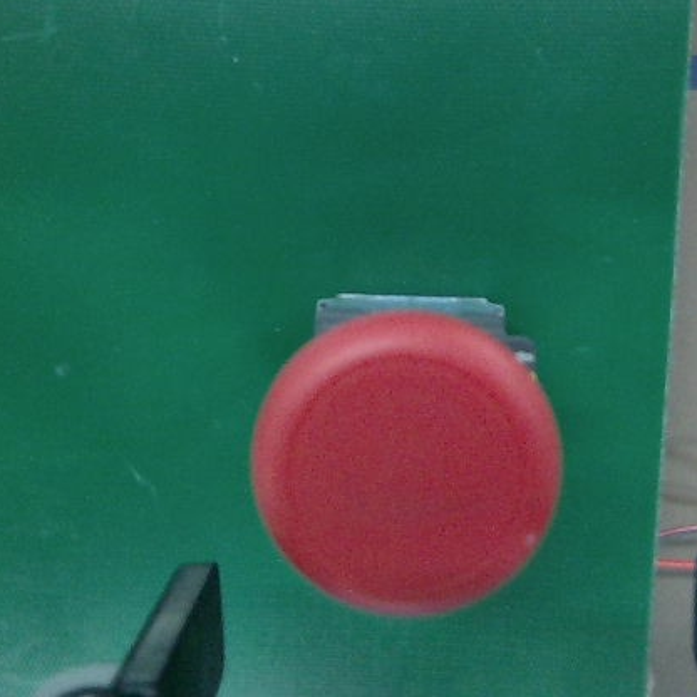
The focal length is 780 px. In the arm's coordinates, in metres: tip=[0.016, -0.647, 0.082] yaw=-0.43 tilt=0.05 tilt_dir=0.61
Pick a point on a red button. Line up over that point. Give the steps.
Red button: at (409, 461)
Going straight down, the gripper lands at: (448, 555)
Gap right in the image ≈ -0.009 m
Gap up in the image ≈ 0.032 m
Image right, in the arm's axes = (cos(yaw), sin(yaw)) = (cos(-0.43), sin(-0.43)) = (0.909, -0.417)
Image up, in the arm's axes = (-sin(yaw), cos(yaw)) = (0.417, 0.909)
Move = gap right × image right + gap up × image up = -0.009 × (0.909, -0.417) + 0.032 × (0.417, 0.909) = (0.005, 0.033) m
Goal = tip + move = (0.016, -0.647) + (0.005, 0.033) = (0.021, -0.614) m
Distance to move = √(0.005² + 0.033²) = 0.033 m
Lined up to begin with (within 0.02 m)? 0.033 ≥ 0.02, so no
